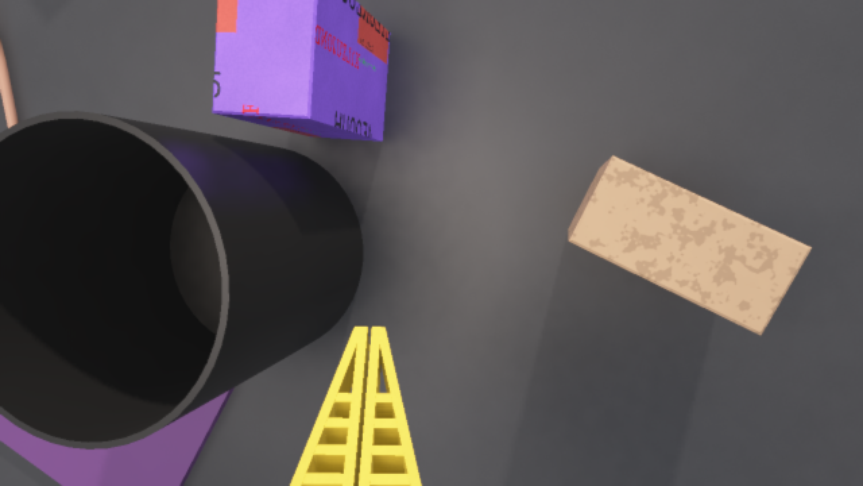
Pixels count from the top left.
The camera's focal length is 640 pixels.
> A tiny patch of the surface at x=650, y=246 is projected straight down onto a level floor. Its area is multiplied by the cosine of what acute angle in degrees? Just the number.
0
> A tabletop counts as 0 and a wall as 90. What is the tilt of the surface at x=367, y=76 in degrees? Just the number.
90
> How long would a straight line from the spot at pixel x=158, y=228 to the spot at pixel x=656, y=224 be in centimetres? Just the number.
21.1
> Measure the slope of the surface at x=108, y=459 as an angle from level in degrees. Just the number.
0
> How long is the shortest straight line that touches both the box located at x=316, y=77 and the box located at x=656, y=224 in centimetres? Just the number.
8.6
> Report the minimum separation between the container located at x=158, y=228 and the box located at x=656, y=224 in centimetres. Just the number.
8.7
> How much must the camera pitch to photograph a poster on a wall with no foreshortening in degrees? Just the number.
77
